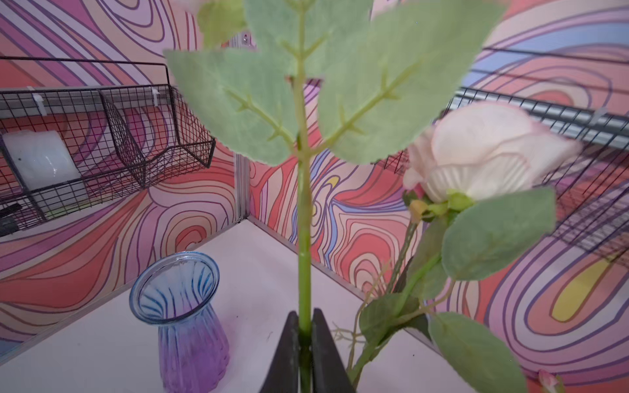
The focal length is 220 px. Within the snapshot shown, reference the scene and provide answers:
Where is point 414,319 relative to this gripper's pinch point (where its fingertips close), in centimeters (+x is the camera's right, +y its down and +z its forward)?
(7.6, 2.7, 5.2)

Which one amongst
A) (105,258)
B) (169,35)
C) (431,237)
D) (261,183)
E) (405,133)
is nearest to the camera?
(405,133)

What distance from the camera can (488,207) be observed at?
0.118 m

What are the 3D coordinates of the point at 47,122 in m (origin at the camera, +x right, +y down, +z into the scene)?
(-0.391, -0.107, 0.337)

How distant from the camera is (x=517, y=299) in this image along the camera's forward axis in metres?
0.388

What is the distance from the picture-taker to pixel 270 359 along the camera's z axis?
41.7 centimetres

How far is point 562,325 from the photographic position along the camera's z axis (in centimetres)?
36.1

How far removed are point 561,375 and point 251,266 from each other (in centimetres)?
63.3

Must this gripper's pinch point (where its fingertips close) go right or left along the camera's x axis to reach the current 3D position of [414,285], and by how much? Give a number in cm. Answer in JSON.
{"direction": "right", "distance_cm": 7.8}

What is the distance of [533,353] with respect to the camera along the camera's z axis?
1.300 ft

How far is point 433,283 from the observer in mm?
141

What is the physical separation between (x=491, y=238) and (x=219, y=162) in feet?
2.097

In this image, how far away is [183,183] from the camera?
581 millimetres

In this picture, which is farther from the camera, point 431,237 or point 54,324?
point 54,324

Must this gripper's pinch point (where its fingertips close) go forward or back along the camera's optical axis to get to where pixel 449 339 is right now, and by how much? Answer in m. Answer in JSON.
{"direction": "forward", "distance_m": 0.040}

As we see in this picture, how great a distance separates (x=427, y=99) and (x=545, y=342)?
1.863ft

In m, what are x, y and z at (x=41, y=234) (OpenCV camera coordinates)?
(-0.475, 0.067, 0.399)

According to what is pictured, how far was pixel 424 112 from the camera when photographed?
0.063 m

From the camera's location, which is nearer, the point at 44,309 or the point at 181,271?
the point at 181,271

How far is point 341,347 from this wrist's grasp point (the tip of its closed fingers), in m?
0.439

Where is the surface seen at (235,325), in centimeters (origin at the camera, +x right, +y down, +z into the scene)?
(-13.9, 25.4, 46.1)

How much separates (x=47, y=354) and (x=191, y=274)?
0.339 m

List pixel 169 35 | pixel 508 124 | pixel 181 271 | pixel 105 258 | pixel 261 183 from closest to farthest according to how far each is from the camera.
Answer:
pixel 508 124 → pixel 181 271 → pixel 169 35 → pixel 105 258 → pixel 261 183

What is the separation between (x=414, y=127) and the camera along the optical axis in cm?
6.5

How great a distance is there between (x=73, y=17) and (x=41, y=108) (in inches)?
5.51

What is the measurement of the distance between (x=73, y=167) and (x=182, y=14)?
1.143ft

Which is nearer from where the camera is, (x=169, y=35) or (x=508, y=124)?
(x=508, y=124)
